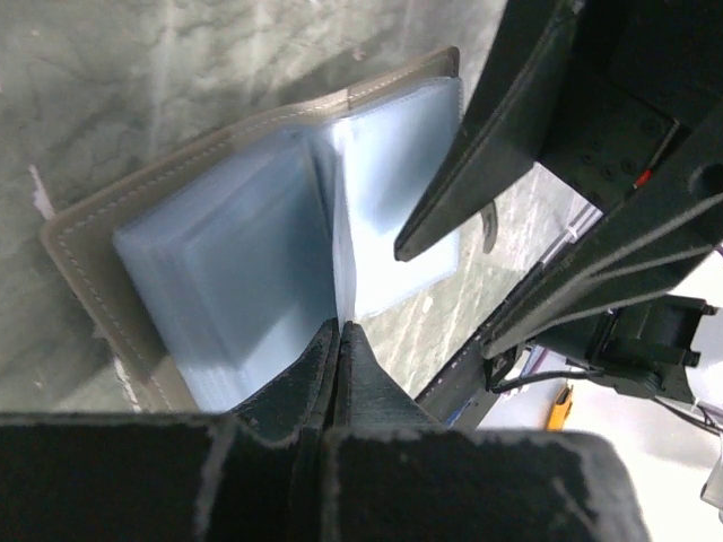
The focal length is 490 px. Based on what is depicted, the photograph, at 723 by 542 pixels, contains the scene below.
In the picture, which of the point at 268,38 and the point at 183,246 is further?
the point at 268,38

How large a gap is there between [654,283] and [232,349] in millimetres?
145

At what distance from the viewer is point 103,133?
118mm

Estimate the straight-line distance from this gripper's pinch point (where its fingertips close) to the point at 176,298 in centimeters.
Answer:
4.9

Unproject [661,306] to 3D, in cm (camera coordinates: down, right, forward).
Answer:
(3.0, 25.3, 40.7)

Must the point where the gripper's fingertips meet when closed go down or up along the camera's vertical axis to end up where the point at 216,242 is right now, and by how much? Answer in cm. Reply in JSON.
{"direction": "up", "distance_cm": 2.6}

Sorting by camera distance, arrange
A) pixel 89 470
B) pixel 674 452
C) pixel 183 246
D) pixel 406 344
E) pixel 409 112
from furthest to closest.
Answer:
pixel 674 452 → pixel 406 344 → pixel 409 112 → pixel 183 246 → pixel 89 470

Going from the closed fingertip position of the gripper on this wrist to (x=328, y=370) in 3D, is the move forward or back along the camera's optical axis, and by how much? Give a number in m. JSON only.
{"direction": "back", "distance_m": 0.048}

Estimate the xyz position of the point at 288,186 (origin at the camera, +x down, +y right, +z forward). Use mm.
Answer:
(-26, -22, 149)

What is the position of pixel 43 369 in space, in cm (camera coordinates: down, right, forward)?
(2.6, -8.2, 12.5)

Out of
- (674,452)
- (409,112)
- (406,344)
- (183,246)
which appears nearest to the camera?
(183,246)

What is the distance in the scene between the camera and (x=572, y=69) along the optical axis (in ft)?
0.552

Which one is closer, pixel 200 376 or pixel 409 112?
pixel 200 376

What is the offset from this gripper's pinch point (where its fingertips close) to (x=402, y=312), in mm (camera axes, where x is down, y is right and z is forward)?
(5, 28, 125)

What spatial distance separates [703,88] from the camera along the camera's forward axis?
0.136 meters

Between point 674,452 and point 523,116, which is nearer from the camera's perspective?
point 523,116

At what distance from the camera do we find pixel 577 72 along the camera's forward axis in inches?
6.58

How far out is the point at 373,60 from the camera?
18.7cm

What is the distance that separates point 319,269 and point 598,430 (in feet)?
3.758

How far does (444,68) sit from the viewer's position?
0.751 ft

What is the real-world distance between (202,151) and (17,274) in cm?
5.7

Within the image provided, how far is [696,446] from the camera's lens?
3.208ft

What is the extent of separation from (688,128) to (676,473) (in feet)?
3.854

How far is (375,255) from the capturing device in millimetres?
196

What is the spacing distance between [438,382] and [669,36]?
266 mm

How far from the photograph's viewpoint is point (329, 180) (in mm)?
160

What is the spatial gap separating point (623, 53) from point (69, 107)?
0.511ft
